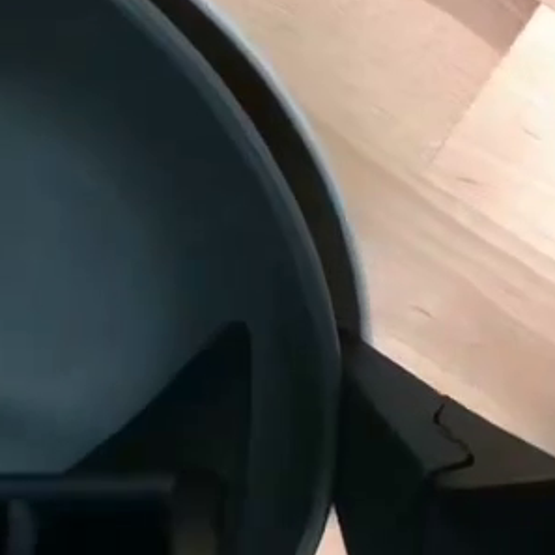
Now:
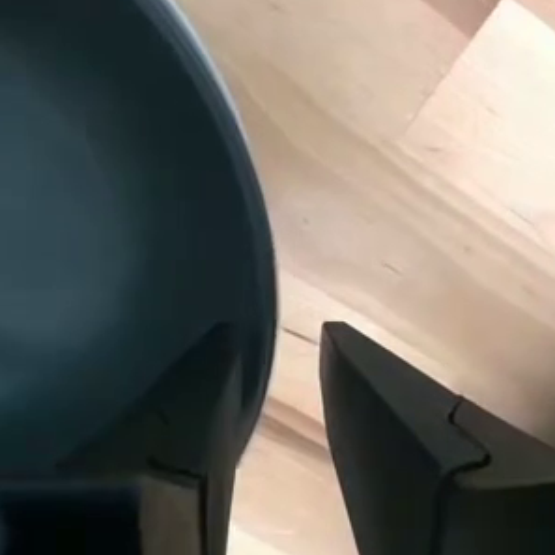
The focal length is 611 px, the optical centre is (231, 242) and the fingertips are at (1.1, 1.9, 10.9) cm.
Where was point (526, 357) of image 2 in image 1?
out of view
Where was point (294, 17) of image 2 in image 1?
[303, 38]
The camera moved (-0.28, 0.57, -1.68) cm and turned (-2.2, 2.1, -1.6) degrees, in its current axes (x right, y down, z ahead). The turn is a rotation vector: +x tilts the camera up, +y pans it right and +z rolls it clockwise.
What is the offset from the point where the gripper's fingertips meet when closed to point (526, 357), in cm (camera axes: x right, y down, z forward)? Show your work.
Match in image 1: out of view, so can't triangulate
Depth ≈ 18.7 cm
Right of the camera = (x - centre x) · depth / focal length = (526 - 231) · 18.7 / 611 = 9.0 cm
Down from the camera = (y - centre y) · depth / focal length = (357 - 242) · 18.7 / 611 = 3.5 cm
Offset = (right, down, depth) - fingertips = (9.0, 3.5, 18.7) - (1.1, 1.9, 10.9) = (7.9, 1.6, 7.8) cm
Would closing now pinch that exact spot? no
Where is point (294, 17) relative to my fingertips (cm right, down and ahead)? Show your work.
Match in image 1: (303, 38)
Lens distortion: small
Corrected for the turn = (303, 38) rotated by (2.2, -2.1, 1.6) degrees = (287, 14)
Parallax in x = 287 - 294 = -7 px, too small to triangulate
Depth ≈ 15.7 cm
Right of the camera = (x - centre x) · depth / focal length = (294 - 231) · 15.7 / 611 = 1.6 cm
Down from the camera = (y - centre y) · depth / focal length = (17 - 242) · 15.7 / 611 = -5.8 cm
Offset = (right, down, depth) - fingertips = (1.6, -5.8, 15.7) - (1.1, 1.9, 10.9) = (0.5, -7.7, 4.8) cm
Would closing now pinch that exact spot? no
